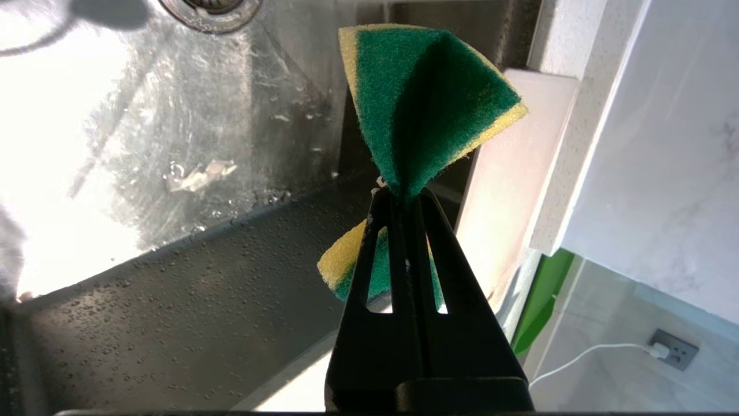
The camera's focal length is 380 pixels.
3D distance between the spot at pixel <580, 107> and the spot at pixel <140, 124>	0.546 meters.
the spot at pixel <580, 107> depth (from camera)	0.532 meters.
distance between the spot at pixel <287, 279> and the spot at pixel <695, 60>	0.526 meters.
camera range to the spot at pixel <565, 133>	0.554 meters.
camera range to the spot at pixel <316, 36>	0.436 meters.
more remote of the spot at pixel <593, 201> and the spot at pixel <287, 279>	The spot at pixel <593, 201>.
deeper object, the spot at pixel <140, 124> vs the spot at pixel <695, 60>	The spot at pixel <695, 60>.
